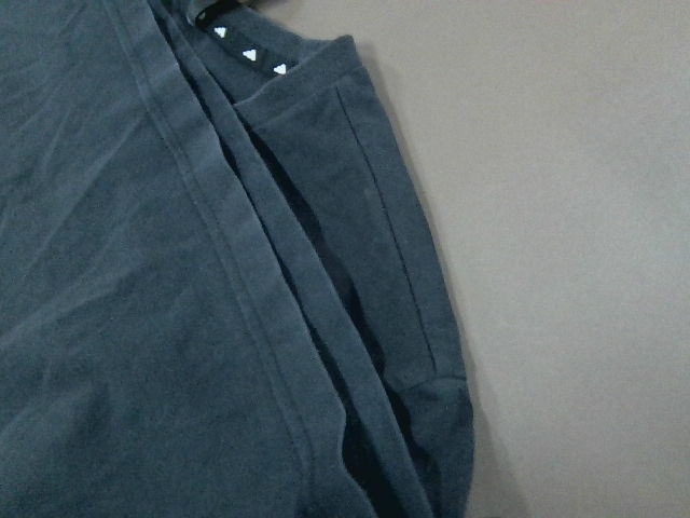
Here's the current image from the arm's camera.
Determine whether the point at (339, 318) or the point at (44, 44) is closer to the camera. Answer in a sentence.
Between the point at (339, 318) and the point at (44, 44), the one that comes first in depth is the point at (339, 318).

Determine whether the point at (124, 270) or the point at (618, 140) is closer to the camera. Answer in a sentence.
Between the point at (124, 270) and the point at (618, 140), the one that comes first in depth is the point at (618, 140).

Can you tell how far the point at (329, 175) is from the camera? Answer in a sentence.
The camera sees the point at (329, 175) at a depth of 0.195 m.

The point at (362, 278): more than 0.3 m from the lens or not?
no

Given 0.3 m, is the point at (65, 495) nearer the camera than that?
yes

